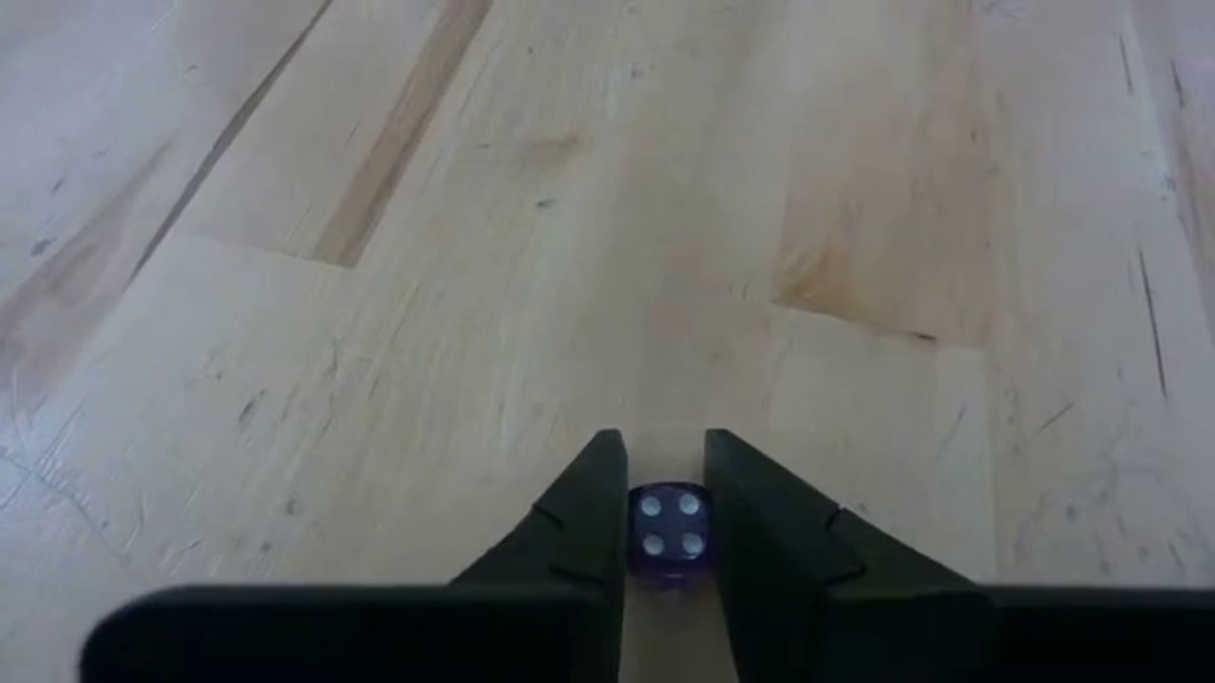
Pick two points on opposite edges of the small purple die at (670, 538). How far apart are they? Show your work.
Real size ≈ 1.5 cm
Endpoints: (670, 482), (670, 587)
Size in pixels = 587 - 482 = 105 px
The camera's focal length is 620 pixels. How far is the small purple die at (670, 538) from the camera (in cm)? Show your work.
Distance = focal length × real size / size in pixels = 620 × 1.5 / 105 = 8.9 cm
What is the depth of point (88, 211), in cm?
12.2
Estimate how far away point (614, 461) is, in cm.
9.1
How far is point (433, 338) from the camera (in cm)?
11.1
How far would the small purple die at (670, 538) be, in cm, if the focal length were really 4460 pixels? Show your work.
Distance = focal length × real size / size in pixels = 4460 × 1.5 / 105 = 63.7 cm
